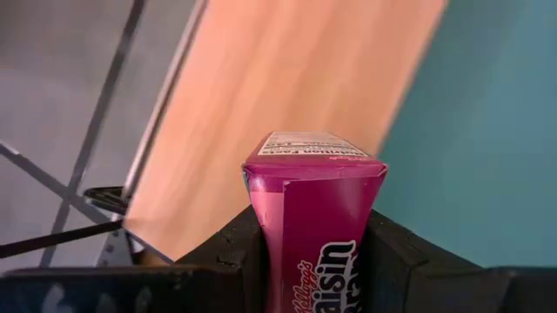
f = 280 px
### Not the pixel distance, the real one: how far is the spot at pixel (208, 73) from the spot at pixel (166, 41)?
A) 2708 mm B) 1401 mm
B

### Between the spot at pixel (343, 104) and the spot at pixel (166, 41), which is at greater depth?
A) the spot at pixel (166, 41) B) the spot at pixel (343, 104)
A

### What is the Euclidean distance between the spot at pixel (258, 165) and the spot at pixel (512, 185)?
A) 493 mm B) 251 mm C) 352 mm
B

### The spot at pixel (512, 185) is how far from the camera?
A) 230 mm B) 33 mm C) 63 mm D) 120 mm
A

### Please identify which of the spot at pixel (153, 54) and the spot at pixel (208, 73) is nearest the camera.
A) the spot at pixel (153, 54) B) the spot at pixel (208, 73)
B

